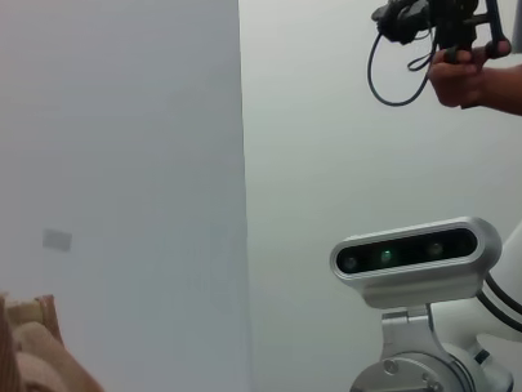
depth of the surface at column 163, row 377 88.5 centimetres
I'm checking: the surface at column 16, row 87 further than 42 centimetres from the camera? yes
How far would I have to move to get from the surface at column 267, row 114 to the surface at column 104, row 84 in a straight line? 101.9 centimetres
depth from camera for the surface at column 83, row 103 91.6 centimetres
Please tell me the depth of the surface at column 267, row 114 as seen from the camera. 191.6 centimetres
